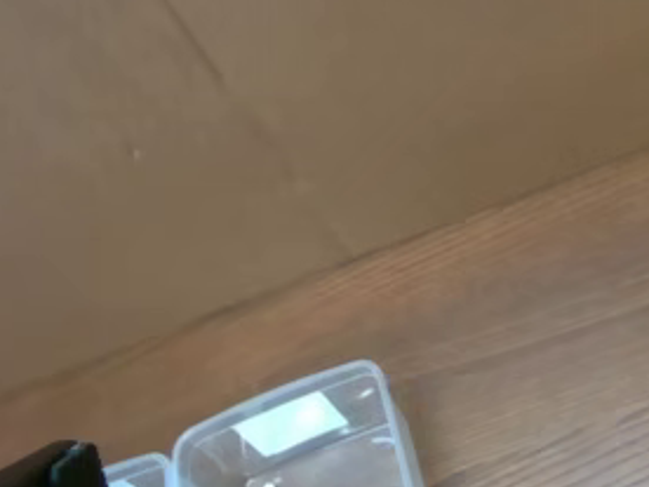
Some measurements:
Input: What's the depth of the spot at [487, 71] in this frame? [m]
Output: 0.644m
Input: How far is the spot at [81, 299] from where the picture was taken? [m]
Output: 0.823m
Input: If you measured from the camera, how much farther would the spot at [429, 177] be than the spot at [412, 76]? [m]
Output: 0.100m
Input: Please report the distance between the lens and the spot at [415, 259]. [m]
Output: 0.794m
Input: Is the spot at [99, 297] in excess of 2m from the lens? True or false?
Output: false
Input: Please compute the straight-line distance between the spot at [469, 196] and the spot at [99, 297]. [m]
Output: 0.387m
Input: From the viewpoint of this shot, is the spot at [469, 196] under 0.6m away? True or false?
Output: false
Input: how far is the spot at [487, 71] from the spot at [412, 76] in real life
[m]
Output: 0.067m
